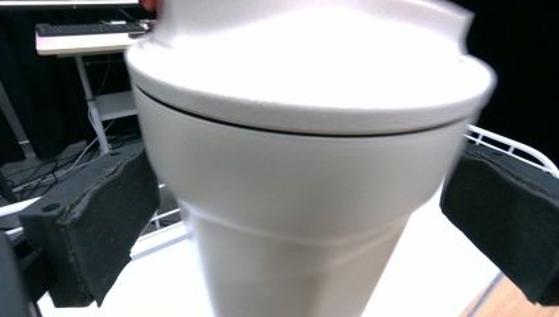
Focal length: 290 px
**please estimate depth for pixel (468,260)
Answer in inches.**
About 17.3 in from the camera.

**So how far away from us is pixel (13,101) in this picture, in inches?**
Estimated at 57.3 in.

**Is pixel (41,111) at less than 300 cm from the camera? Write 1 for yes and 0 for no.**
1

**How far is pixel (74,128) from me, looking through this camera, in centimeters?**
Roughly 170.7 cm from the viewpoint.

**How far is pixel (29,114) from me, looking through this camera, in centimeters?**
Pixel (29,114) sits about 152.2 cm away.

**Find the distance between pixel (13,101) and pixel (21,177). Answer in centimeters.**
Best guess: 40.8 cm.

